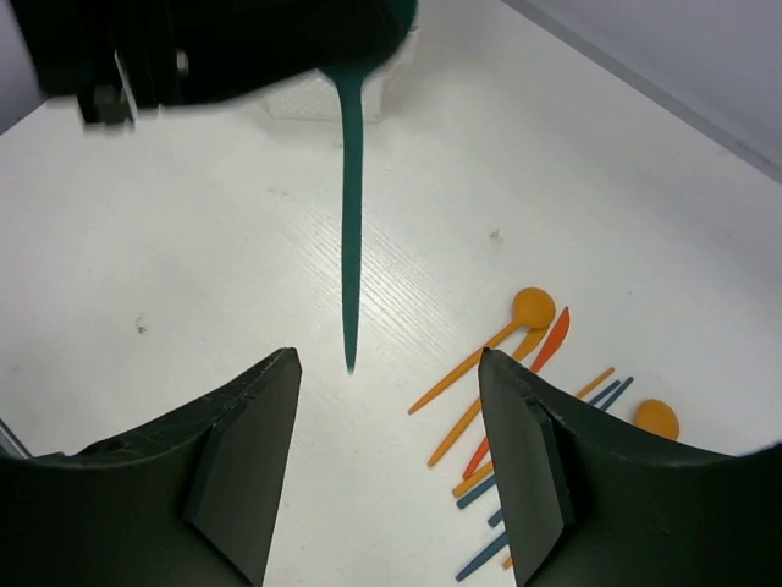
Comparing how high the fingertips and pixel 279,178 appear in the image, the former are lower.
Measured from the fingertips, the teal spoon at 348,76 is 90 mm away.
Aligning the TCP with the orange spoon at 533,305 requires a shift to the right.
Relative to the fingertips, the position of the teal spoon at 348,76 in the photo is higher.
